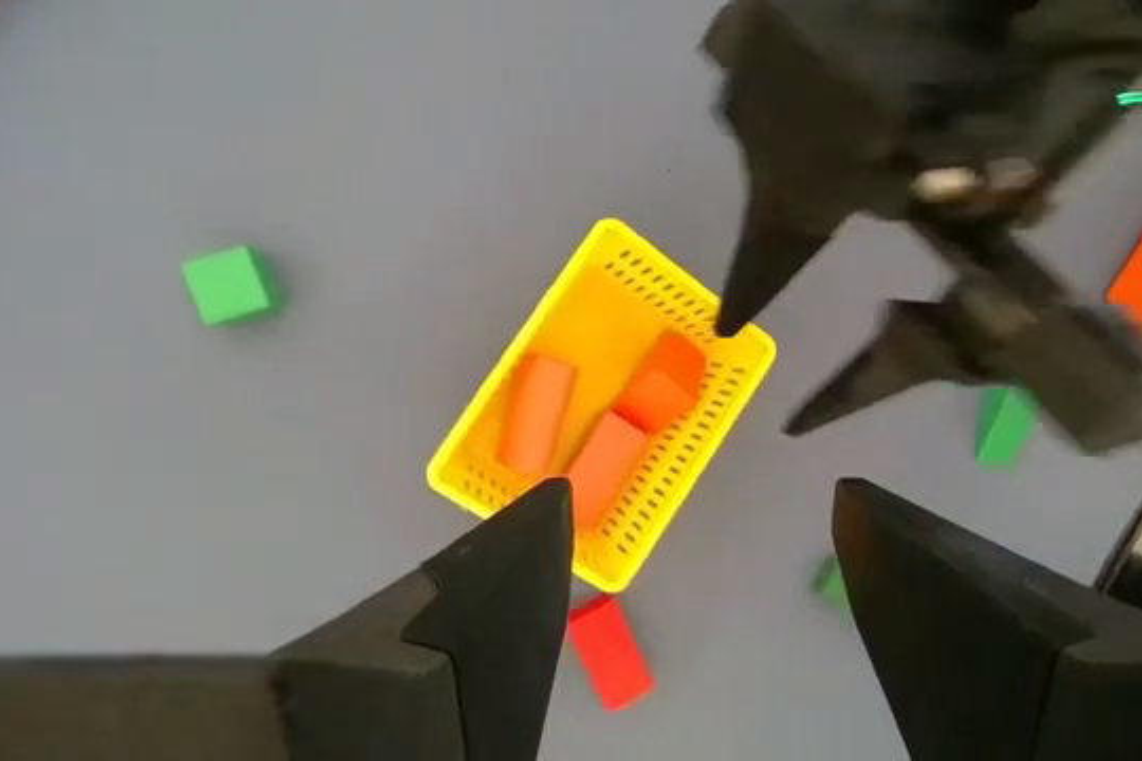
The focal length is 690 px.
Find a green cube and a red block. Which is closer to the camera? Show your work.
Green cube: pixel (229, 284), depth ≈ 31.5 cm
Red block: pixel (601, 635), depth ≈ 39.1 cm
Compare the depths: 31.5 < 39.1
Closer to the camera: green cube
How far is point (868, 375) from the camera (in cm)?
21.7
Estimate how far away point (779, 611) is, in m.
0.43
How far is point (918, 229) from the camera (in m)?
0.20
